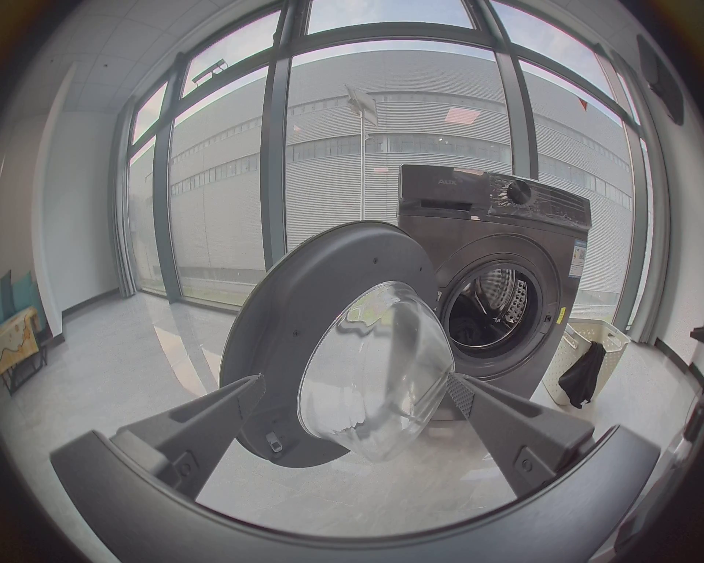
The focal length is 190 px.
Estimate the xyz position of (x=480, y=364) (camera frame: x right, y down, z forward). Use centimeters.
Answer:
(40.4, 26.3, 49.5)

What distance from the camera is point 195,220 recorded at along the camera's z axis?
1329 millimetres

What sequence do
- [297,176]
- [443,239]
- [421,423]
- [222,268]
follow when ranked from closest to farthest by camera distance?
[421,423]
[443,239]
[297,176]
[222,268]

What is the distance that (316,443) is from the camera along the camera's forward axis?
24.4cm

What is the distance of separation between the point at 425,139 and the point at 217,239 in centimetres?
159.7

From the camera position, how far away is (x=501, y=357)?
473 mm

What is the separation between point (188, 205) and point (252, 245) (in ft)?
2.872

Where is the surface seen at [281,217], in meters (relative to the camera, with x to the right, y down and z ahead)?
(-0.451, -0.412, 1.156)

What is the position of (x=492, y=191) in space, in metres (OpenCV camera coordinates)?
(0.333, -0.211, 0.357)

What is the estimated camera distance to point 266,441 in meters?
0.185

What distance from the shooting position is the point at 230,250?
1301 mm

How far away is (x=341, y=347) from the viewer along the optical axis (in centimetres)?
22.6

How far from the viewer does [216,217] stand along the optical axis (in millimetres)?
1252

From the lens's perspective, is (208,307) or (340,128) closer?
(340,128)

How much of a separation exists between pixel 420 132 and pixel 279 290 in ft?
3.771

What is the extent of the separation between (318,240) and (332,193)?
1.004 meters

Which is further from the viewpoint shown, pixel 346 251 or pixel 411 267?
pixel 411 267

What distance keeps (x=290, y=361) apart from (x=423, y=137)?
118.3cm

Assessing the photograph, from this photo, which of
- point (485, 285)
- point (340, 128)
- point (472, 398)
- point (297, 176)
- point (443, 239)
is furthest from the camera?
point (297, 176)

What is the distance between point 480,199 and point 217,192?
1.629 m

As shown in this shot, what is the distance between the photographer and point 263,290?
0.172 metres

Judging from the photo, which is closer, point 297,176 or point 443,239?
point 443,239

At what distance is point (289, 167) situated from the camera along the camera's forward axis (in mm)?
1088
